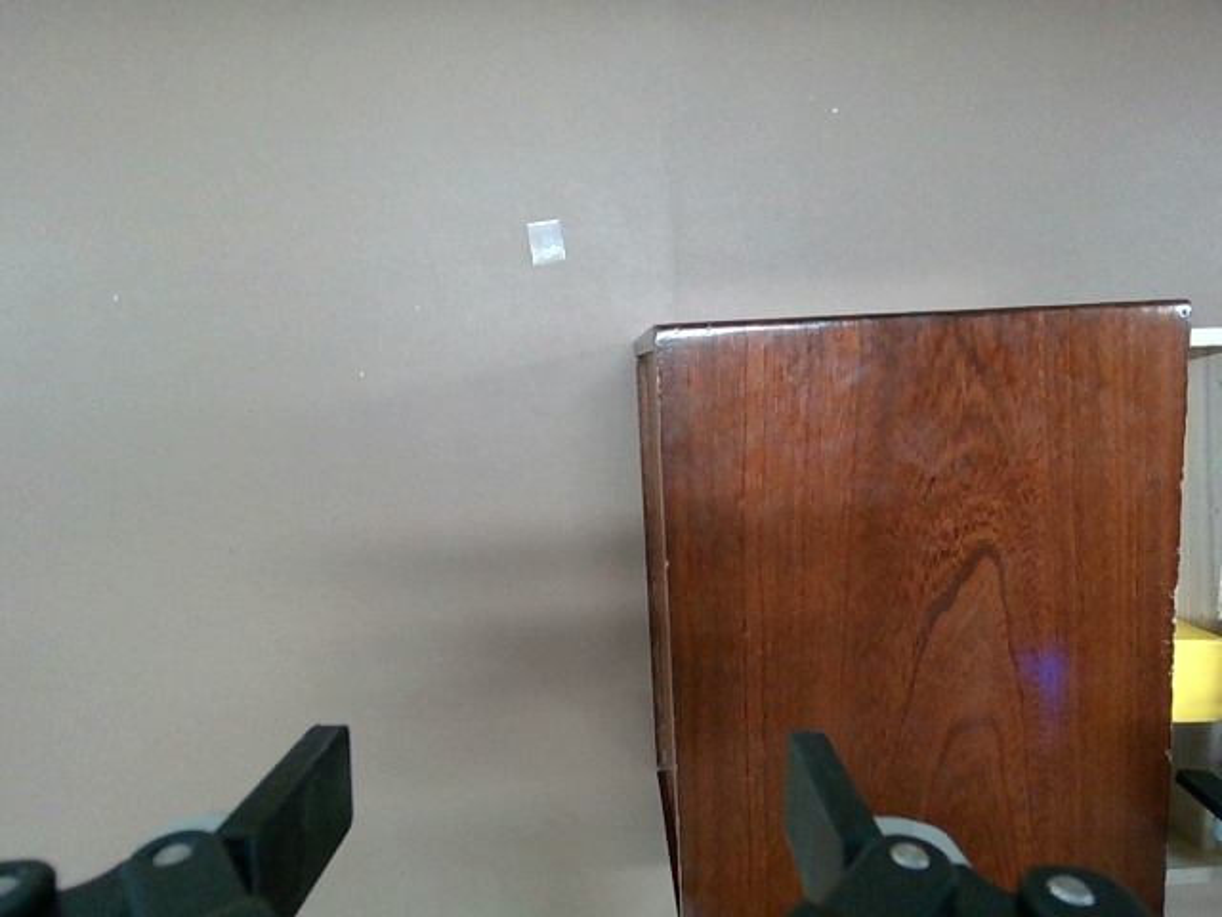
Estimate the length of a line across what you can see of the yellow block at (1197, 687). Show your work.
Real span ~ 5.5 cm
Endpoints: (1197, 627), (1197, 721)
Span in the image = 721 - 627 = 94 px
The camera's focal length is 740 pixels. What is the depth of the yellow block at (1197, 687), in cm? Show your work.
Distance = focal length * real span / span in the image = 740 * 5.5 / 94 = 43.3 cm
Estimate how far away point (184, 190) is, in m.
0.524
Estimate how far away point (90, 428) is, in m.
0.544
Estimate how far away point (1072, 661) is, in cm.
37.0
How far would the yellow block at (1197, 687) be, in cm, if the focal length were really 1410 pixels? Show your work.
Distance = focal length * real span / span in the image = 1410 * 5.5 / 94 = 82.5 cm
